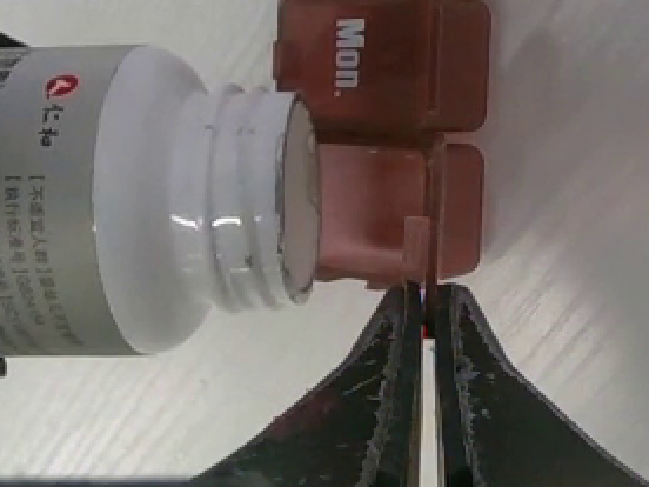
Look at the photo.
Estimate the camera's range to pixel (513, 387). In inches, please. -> ~3.9 inches
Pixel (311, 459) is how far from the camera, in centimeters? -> ~8.3 centimeters
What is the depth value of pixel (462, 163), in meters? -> ~0.172 meters
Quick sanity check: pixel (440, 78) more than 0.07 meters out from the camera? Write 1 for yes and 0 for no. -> 1
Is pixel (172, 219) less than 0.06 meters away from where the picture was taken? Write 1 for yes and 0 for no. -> 0
